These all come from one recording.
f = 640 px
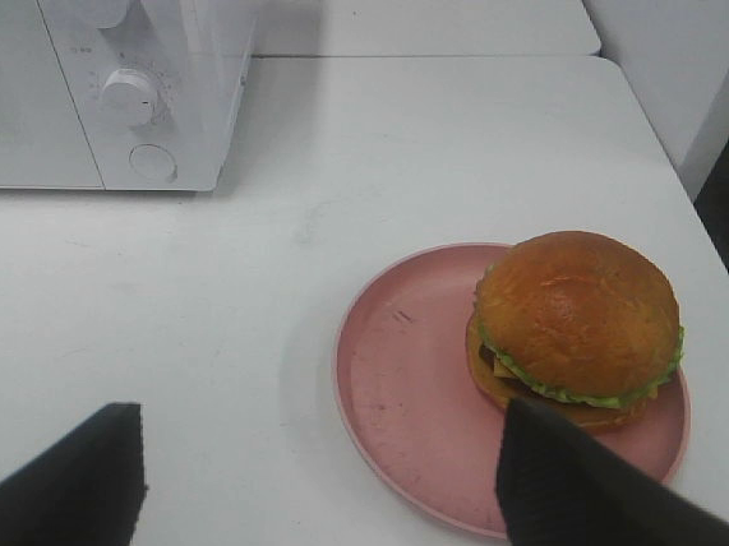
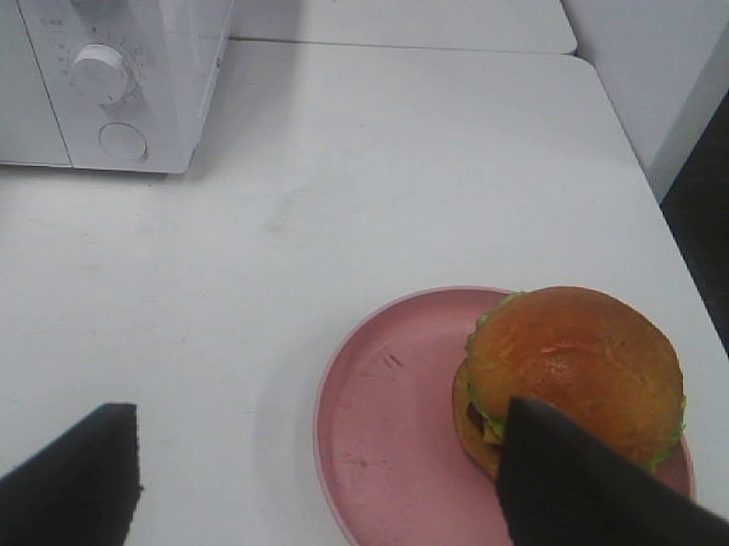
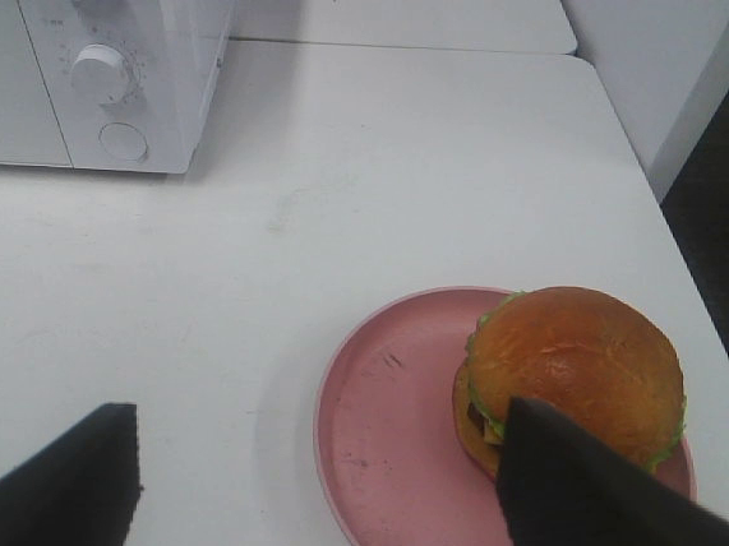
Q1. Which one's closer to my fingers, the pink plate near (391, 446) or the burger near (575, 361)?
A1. It's the burger.

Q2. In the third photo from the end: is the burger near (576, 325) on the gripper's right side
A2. Yes.

